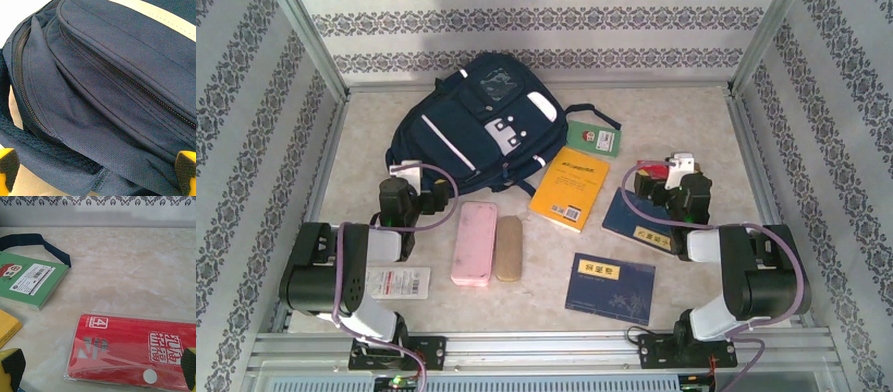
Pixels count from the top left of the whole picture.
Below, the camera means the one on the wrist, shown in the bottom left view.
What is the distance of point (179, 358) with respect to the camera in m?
0.16

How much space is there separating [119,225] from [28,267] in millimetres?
273

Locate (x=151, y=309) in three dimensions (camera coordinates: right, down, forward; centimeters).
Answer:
(7.3, 2.1, 21.7)

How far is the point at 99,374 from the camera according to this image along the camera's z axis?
15.4 centimetres

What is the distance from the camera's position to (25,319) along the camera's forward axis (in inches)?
8.43

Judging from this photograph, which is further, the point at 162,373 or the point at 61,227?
the point at 61,227

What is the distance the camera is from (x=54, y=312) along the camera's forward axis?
0.724 feet

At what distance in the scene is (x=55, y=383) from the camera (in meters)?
0.16

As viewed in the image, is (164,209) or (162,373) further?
(164,209)

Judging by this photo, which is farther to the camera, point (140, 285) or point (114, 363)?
point (140, 285)

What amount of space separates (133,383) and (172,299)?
0.13m

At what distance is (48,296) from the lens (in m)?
0.23

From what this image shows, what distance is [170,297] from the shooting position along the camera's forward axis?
0.23 metres

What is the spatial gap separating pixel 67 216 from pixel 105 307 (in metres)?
0.31

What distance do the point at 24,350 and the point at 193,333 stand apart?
0.642ft

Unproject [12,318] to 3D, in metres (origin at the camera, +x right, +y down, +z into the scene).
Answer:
(-0.105, 0.030, 0.199)

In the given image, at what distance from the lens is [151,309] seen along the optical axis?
21.7cm
